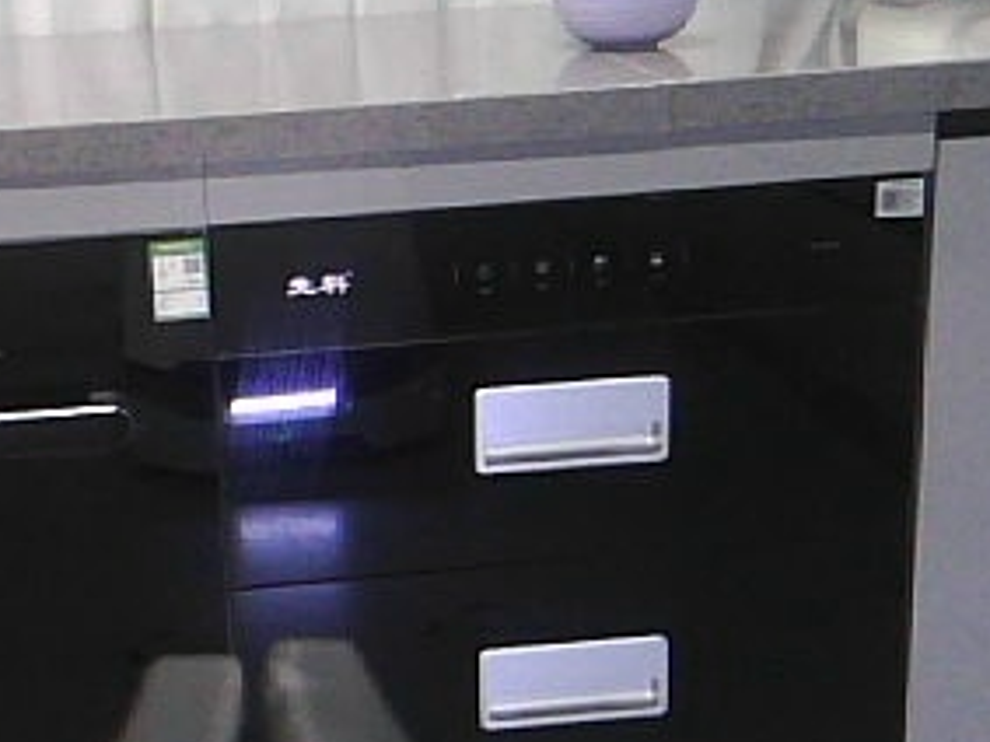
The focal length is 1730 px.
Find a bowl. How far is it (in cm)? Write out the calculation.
Location: (617, 8)
Edges: (557, 10), (690, 10)
Size in pixels = 690 - 557 = 133 px
True size ~ 11.3 cm
Depth = focal length * true size / size in pixels = 1730 * 11.3 / 133 = 147.0 cm
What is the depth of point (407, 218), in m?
1.378
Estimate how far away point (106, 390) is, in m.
1.394
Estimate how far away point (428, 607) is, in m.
1.476
